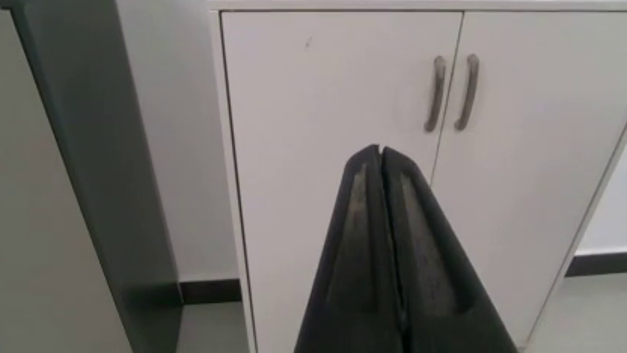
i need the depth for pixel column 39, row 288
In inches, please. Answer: I'd estimate 29.1 inches.
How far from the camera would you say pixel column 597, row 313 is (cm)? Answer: 121.2 centimeters from the camera.
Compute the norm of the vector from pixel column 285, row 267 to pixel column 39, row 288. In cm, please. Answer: Around 36.0 centimeters, point to point.
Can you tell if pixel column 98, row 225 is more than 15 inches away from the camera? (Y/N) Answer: Y
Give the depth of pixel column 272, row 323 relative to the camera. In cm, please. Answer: I'd estimate 85.4 centimeters.
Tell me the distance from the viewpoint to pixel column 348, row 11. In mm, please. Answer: That's 532 millimeters.
